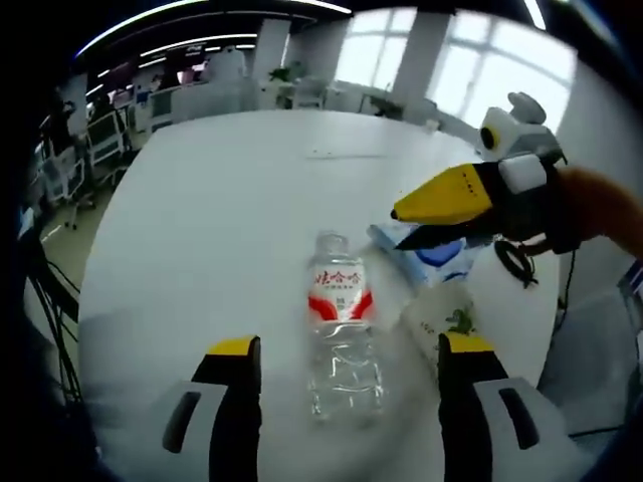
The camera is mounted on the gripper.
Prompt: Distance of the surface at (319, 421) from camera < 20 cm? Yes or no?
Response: Yes.

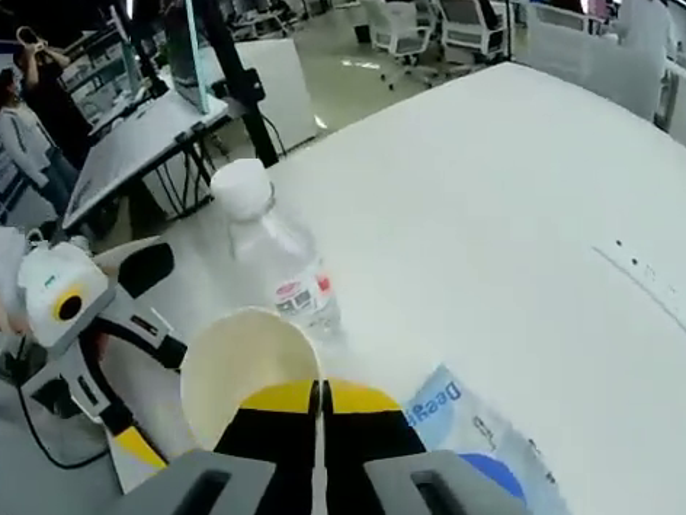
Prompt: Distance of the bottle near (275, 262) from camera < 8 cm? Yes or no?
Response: No.

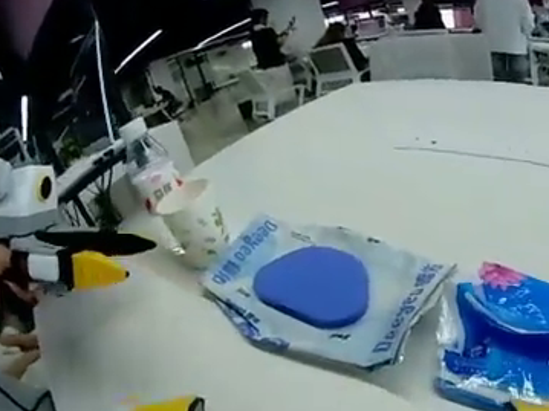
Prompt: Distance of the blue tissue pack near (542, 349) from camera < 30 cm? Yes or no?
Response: Yes.

